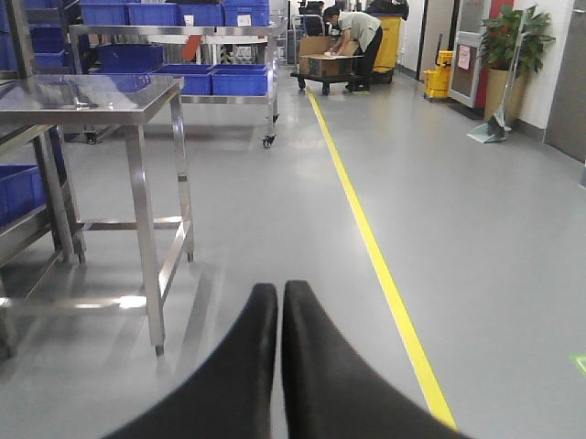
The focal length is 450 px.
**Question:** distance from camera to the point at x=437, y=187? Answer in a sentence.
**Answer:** The range from the camera to the point at x=437, y=187 is 109.3 in.

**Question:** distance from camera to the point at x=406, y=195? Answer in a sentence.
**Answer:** The range from the camera to the point at x=406, y=195 is 104.8 in.

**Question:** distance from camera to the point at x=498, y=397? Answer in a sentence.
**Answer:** The range from the camera to the point at x=498, y=397 is 50.9 in.

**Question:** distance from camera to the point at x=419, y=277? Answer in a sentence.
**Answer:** The range from the camera to the point at x=419, y=277 is 73.2 in.

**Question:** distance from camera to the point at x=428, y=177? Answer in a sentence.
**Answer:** The range from the camera to the point at x=428, y=177 is 115.4 in.

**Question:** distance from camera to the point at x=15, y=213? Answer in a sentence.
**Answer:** The range from the camera to the point at x=15, y=213 is 68.1 in.

